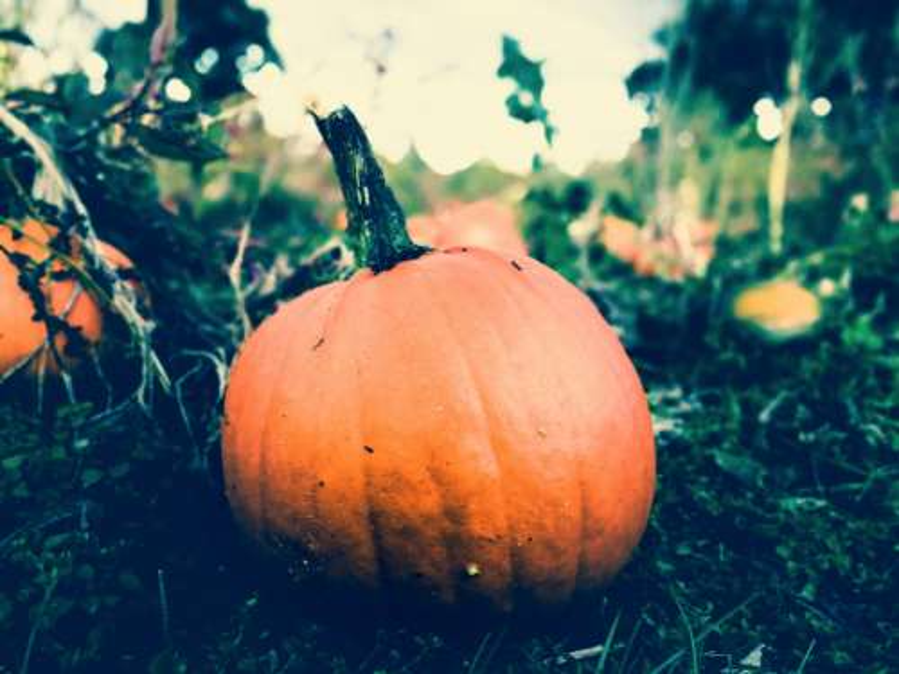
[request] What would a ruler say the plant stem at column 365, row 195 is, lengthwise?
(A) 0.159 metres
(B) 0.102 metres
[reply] (B) 0.102 metres
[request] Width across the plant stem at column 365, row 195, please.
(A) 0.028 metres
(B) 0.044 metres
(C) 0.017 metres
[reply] (A) 0.028 metres
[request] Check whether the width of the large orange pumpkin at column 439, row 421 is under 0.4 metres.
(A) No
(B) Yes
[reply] (B) Yes
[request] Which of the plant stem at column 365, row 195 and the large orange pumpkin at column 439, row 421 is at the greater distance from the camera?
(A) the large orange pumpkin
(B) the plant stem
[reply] (B) the plant stem
